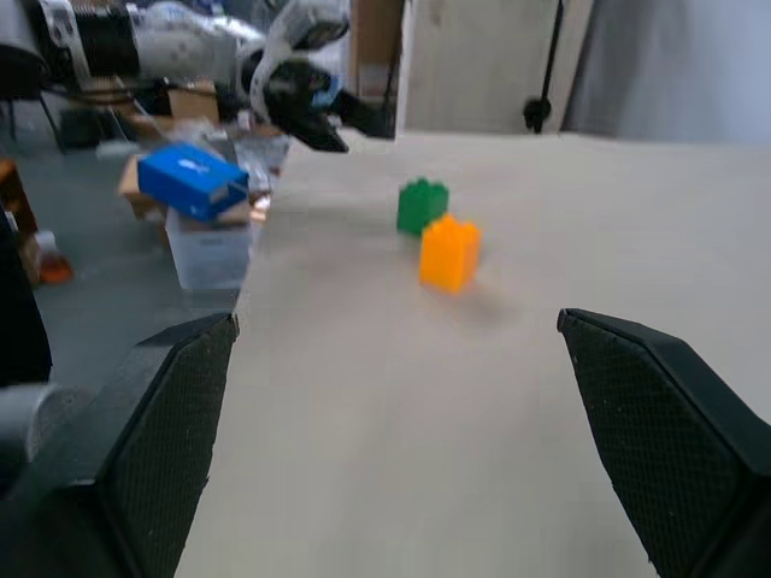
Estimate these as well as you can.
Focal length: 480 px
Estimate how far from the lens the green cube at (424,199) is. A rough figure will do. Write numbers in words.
Fifteen inches.
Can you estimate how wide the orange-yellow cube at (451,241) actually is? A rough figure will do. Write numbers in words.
Two inches.
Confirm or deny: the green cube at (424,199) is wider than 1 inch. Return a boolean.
True
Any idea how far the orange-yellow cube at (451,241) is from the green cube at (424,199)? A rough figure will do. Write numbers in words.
Three inches.
